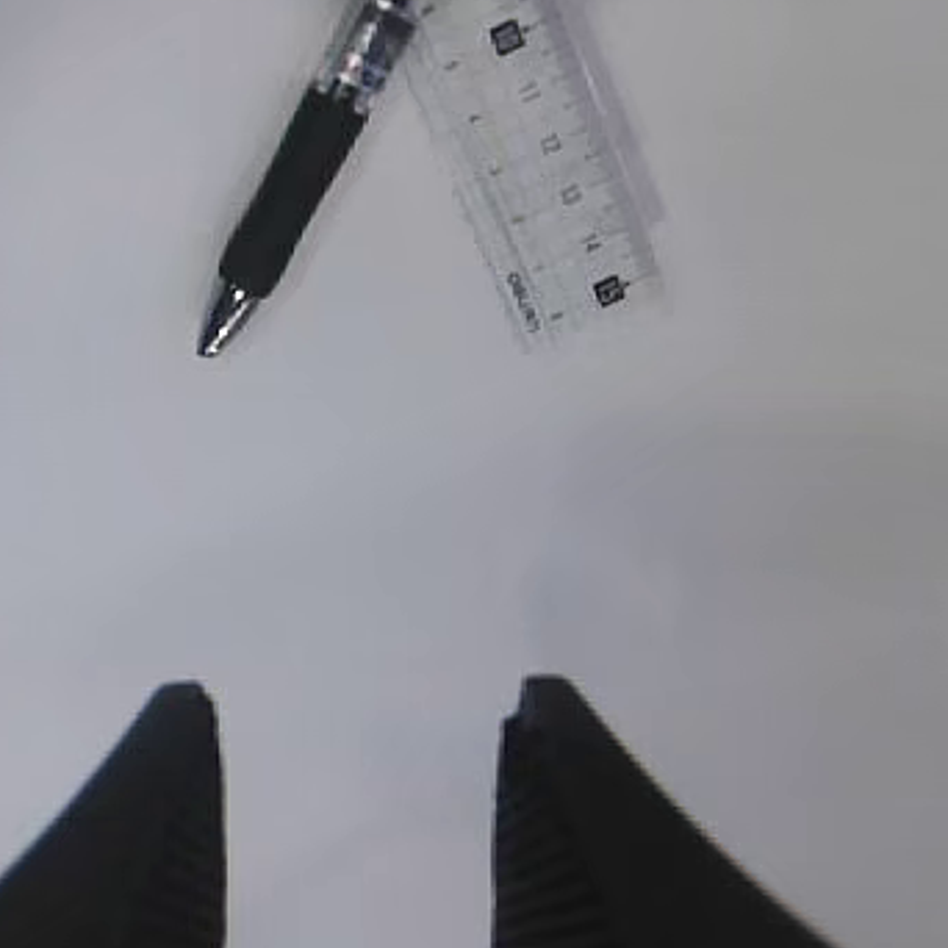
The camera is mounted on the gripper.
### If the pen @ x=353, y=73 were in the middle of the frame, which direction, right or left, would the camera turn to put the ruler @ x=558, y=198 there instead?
right

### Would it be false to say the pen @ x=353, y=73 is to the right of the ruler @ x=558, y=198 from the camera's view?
yes

